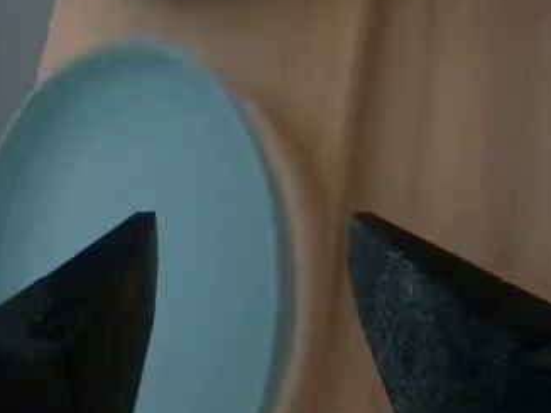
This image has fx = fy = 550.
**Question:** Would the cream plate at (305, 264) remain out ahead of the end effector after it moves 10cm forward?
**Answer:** No

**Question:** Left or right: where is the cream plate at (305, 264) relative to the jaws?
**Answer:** right

